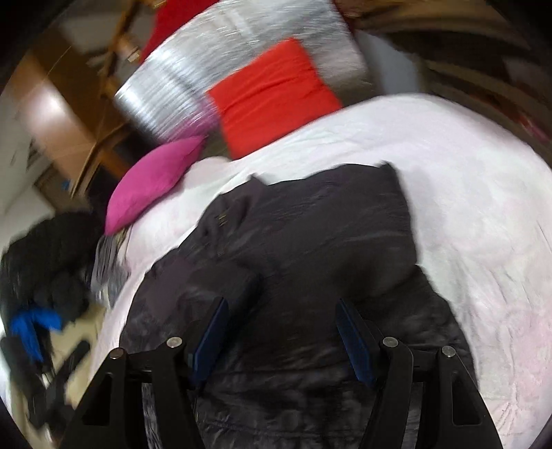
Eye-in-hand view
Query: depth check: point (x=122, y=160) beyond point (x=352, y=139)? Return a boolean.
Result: True
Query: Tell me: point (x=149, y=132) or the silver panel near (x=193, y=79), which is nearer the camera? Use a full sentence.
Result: Comparing how far point (x=149, y=132) and the silver panel near (x=193, y=79) are from the camera, the nearer is the silver panel near (x=193, y=79).
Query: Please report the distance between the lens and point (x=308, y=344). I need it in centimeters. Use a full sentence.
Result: Relative to the camera, point (x=308, y=344) sits at a depth of 14.7 centimetres.
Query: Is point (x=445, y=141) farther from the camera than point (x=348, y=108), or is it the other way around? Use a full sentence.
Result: Of the two, point (x=445, y=141) and point (x=348, y=108), the farther is point (x=348, y=108).
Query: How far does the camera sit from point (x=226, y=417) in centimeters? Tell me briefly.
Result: In camera coordinates, point (x=226, y=417) has a depth of 14.4 centimetres.
